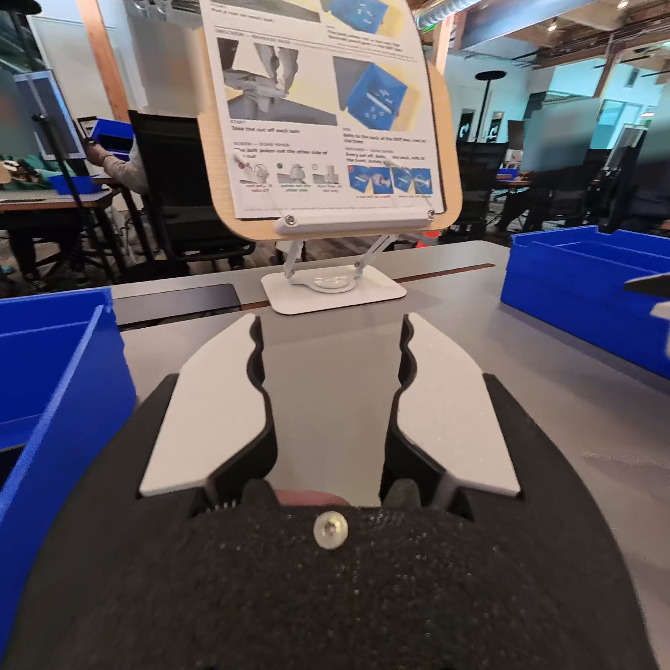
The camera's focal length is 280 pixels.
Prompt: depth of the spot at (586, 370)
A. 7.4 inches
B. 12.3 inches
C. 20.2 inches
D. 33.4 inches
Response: B

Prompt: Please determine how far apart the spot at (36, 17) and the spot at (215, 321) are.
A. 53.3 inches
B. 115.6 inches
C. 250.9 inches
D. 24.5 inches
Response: C

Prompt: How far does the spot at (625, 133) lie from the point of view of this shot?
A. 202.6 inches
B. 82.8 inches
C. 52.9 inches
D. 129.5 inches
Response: B

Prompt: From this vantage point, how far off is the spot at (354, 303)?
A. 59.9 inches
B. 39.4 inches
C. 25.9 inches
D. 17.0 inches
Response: D

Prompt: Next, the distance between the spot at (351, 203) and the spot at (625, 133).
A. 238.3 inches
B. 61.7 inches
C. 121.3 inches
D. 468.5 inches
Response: C

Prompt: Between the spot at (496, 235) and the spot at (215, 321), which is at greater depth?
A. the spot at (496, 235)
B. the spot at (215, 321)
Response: A

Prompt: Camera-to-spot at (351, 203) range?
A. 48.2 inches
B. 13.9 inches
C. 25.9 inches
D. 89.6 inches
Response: B

